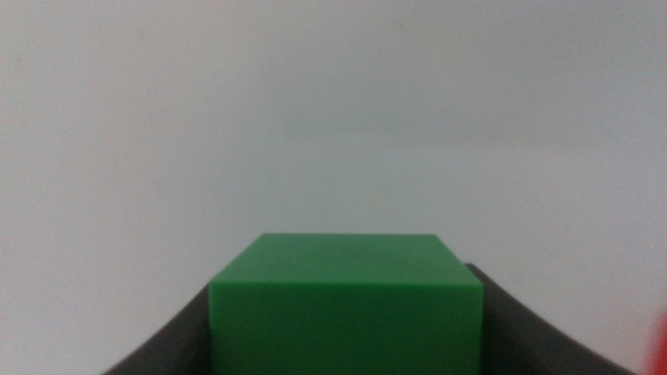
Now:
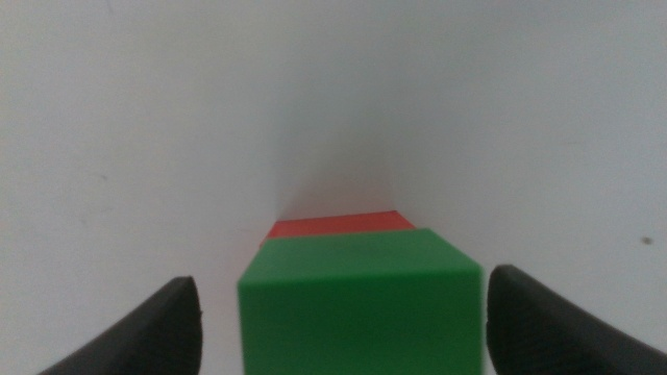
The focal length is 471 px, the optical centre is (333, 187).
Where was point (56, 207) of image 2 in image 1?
[545, 274]
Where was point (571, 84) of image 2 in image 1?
out of view
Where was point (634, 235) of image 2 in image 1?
out of view
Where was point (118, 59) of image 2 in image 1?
[628, 173]
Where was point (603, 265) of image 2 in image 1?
out of view
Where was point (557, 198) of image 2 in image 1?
out of view
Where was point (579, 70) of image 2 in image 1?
out of view
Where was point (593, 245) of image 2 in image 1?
out of view
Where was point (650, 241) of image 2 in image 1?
out of view
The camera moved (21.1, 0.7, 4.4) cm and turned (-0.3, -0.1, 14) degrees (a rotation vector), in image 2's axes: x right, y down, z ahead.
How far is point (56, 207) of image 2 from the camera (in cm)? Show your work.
Match in image 1: (545, 274)
Lens distortion: small
With the camera's turn undone = (545, 274) rotated by (0.3, 0.1, -14) degrees = (560, 218)
Shift in x = 560 - 56 = 504 px
Pixels from centre = 560 - 333 = 227 px
Depth = (focal length * move right - pixels from centre * move ahead) / shift = (471 * 21.1 - 227 * 4.4) / 504 = (9938.1 - 998.8) / 504 = 8939.3 / 504 = 17.7 cm
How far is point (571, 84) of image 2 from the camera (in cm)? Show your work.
Match in image 1: out of view, so can't triangulate
Estimated depth ~ 18.7 cm
